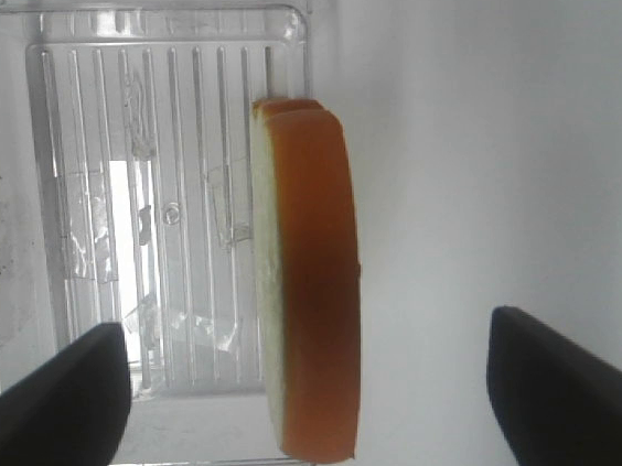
| measured depth of the surface at [193, 111] (inches) | 10 |
| viewer distance to the surface at [192, 290] (inches) | 11 |
| lens-to-surface at [102, 172] distance (inches) | 10 |
| the surface at [192, 290] / the surface at [193, 111] distance (inches) | 3 |
| est. distance the surface at [575, 228] to the surface at [102, 172] (inches) | 9 |
